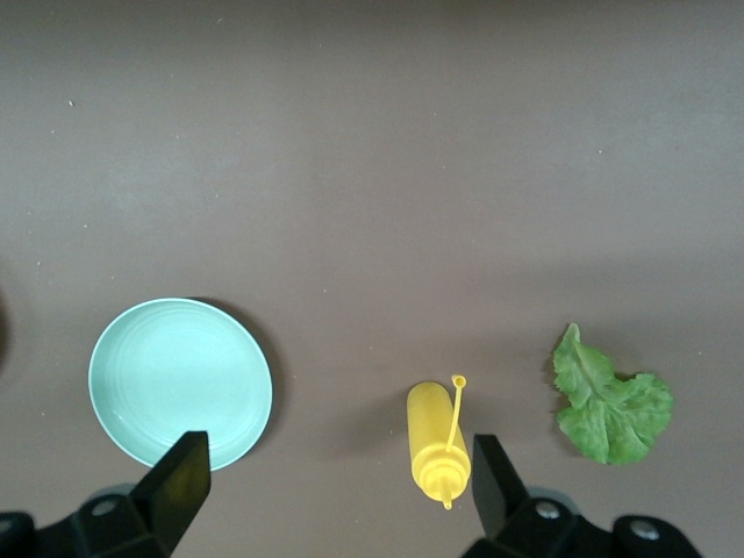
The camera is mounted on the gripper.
The TCP must translate sideways to align with the leaf, by 274 mm right.
In the pointing direction, the distance still to close between the jaws and the plate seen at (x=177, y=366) is 325 mm.
In the photo, the plate is found to the left of the gripper.
The forward distance from the fingertips along the approach axis to the leaf is 302 mm.
